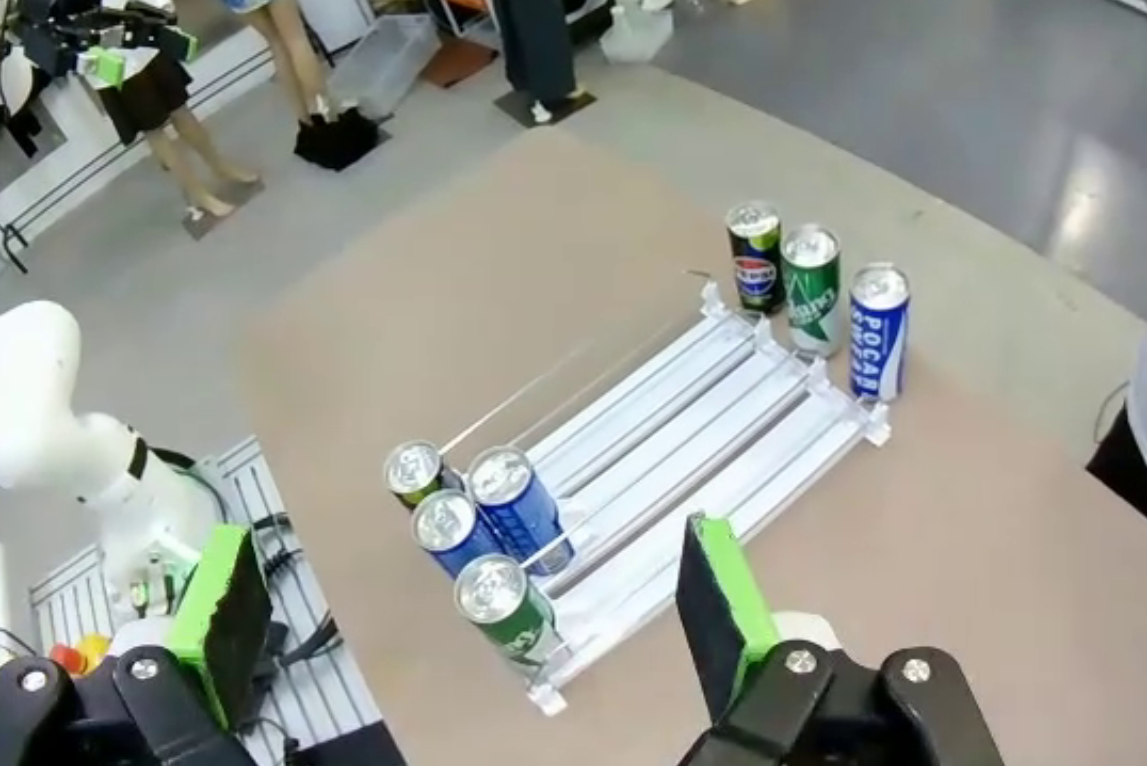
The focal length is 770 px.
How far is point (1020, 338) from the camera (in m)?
1.506
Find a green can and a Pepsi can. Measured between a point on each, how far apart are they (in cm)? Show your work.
Green can: at (813, 274), depth ≈ 62.3 cm
Pepsi can: at (453, 530), depth ≈ 54.9 cm
Gap in the image plane ≈ 35.8 cm
Depth gap = 62.3 − 54.9 = 7.4 cm
Total distance = √(gap in the image plane² + depth gap²) = √(35.8² + 7.4²) = 36.6 cm
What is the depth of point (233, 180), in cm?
325.1
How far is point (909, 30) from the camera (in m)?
2.460
